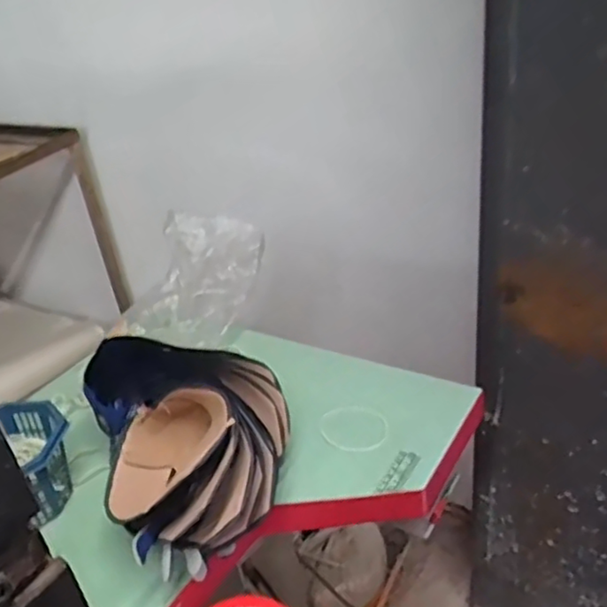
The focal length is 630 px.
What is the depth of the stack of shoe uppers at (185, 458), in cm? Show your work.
Edges: (167, 343), (167, 580)
Real size ≈ 22.4 cm
Size in the image = 580 - 343 = 237 px
Depth = focal length * real size / size in the image = 630 * 22.4 / 237 = 59.5 cm
